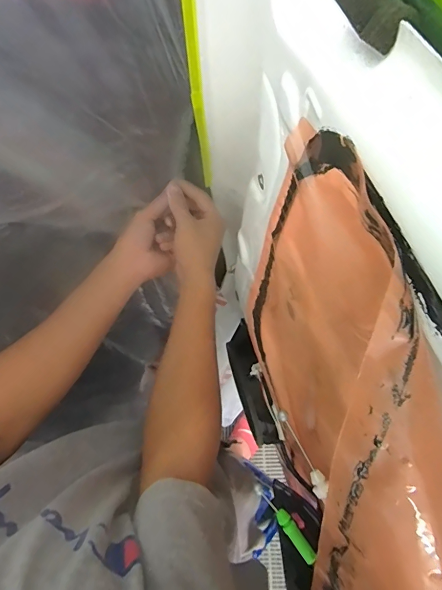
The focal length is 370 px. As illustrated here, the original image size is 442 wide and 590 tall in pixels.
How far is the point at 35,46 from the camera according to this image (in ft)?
0.945

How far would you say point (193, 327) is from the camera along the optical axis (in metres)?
0.459

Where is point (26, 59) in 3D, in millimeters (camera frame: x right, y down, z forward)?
(-151, -183, 290)

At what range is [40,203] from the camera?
1.286 feet

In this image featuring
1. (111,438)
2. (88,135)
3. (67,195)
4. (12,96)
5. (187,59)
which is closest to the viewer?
(12,96)

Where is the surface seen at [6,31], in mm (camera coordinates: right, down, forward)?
(-156, -191, 271)

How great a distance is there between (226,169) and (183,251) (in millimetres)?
123

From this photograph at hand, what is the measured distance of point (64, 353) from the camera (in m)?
0.422

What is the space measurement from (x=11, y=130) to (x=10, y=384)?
24.9cm

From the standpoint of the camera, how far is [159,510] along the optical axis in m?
0.323

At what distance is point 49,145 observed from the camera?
1.147 feet

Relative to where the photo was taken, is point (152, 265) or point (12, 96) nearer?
point (12, 96)

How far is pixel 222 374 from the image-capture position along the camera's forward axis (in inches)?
33.63

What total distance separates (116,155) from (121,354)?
303 millimetres

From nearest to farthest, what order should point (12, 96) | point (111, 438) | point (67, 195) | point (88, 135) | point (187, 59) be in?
point (12, 96), point (187, 59), point (88, 135), point (67, 195), point (111, 438)

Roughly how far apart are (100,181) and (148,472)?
32.9 cm

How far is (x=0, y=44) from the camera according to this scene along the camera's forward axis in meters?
0.274

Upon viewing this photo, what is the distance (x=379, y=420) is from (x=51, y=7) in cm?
34.5

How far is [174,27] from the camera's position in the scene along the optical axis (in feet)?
1.001

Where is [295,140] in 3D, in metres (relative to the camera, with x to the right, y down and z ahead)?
(0.036, -0.075, 0.182)

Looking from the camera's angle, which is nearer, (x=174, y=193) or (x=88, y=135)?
(x=88, y=135)

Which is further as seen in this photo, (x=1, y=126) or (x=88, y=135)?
(x=88, y=135)

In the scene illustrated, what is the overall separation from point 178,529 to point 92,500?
89mm
